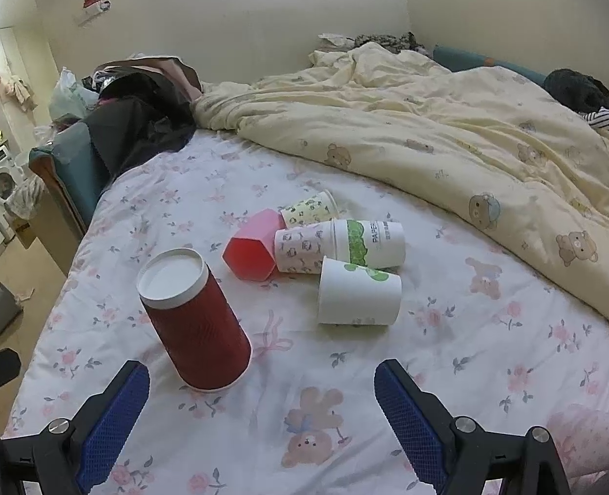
<question>How far off is the surface at (x=82, y=225) from whoever took this picture? [centimeters]</question>
<answer>roughly 54.6 cm</answer>
<question>What's the camera's distance to the surface at (x=91, y=233)? [centimeters]</question>
<answer>roughly 48.0 cm</answer>
<question>how far away is the surface at (x=227, y=278) from the camera in this shot
[centimeters]</question>
<answer>roughly 38.6 cm</answer>
<question>Please tell me the depth of the surface at (x=331, y=221) as seen from the camera. [centimeters]</question>
<answer>roughly 35.9 cm</answer>
<question>Tell me which of the surface at (x=215, y=78) and the surface at (x=325, y=380) sits nearer to the lens.</question>
<answer>the surface at (x=325, y=380)</answer>
<question>What's the depth to the surface at (x=239, y=479)? [centimeters]</question>
<answer>roughly 18.8 cm</answer>
